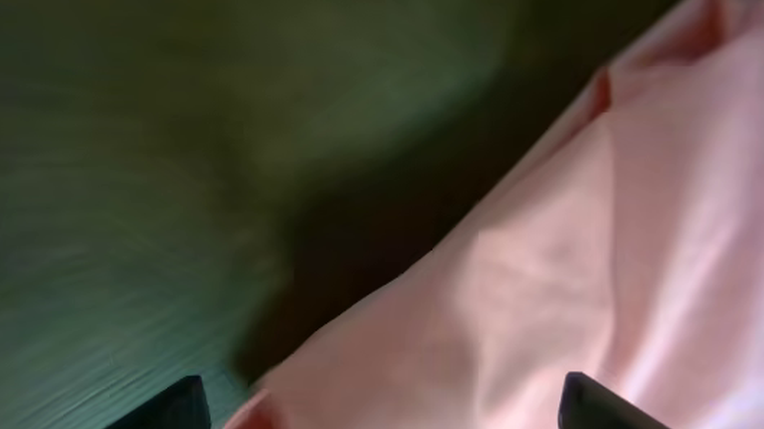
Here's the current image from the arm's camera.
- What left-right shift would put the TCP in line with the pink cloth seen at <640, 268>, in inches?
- Right 3.5 in
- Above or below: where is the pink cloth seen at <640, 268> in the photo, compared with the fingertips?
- Above
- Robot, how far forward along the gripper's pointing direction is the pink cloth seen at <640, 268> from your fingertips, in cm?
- 7.1 cm
